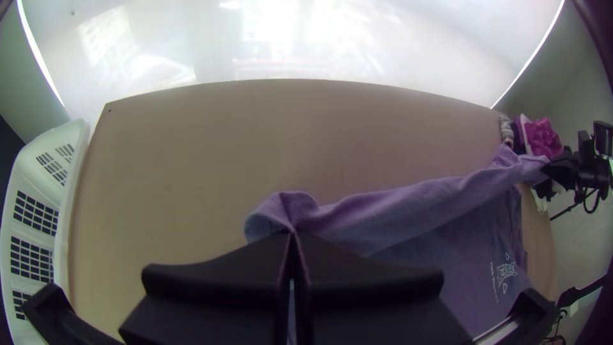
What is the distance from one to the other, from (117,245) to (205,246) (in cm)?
12.5

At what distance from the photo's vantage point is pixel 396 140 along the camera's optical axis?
32.8cm

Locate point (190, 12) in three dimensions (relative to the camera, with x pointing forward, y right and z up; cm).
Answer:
(36.4, -23.2, 38.0)

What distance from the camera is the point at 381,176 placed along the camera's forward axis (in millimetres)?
293

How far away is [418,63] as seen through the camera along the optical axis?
54.5cm

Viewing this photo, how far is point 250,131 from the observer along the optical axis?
0.30 meters

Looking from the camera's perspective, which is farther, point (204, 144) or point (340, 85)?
point (340, 85)

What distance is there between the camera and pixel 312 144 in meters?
0.30

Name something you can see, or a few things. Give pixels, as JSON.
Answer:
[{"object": "shirt", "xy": [396, 214]}]

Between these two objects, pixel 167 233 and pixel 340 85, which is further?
pixel 340 85

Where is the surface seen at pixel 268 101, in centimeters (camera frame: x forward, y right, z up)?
(33.1, -3.5, 11.7)

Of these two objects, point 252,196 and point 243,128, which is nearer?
point 252,196

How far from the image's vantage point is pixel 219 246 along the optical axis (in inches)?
8.92

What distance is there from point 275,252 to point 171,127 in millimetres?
297

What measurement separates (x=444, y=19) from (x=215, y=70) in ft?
2.28

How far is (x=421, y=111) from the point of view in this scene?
1.244 feet

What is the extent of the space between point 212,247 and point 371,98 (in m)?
0.35

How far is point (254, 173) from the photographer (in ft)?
0.89
